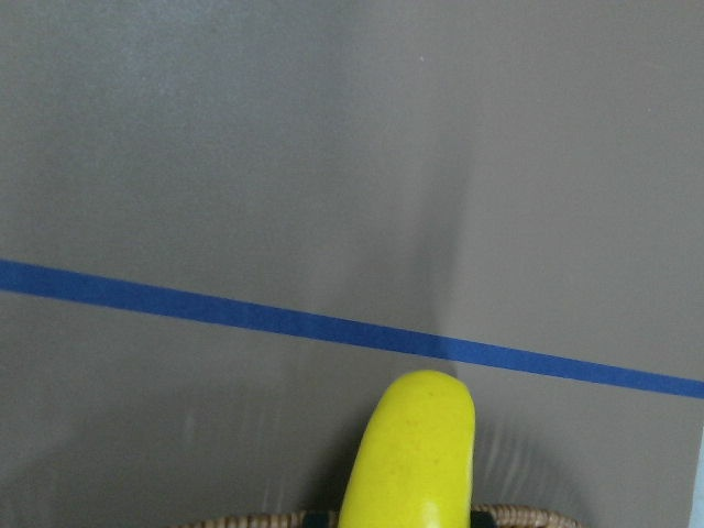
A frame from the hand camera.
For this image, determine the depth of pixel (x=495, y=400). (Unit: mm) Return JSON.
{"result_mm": 243}
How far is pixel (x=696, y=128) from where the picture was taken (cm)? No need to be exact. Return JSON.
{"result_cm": 30}
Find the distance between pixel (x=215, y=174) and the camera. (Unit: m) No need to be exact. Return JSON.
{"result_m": 0.20}
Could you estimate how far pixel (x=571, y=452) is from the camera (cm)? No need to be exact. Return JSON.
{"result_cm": 26}
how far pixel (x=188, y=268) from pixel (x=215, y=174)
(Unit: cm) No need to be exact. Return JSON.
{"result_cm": 4}
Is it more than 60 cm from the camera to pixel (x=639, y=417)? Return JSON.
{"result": false}
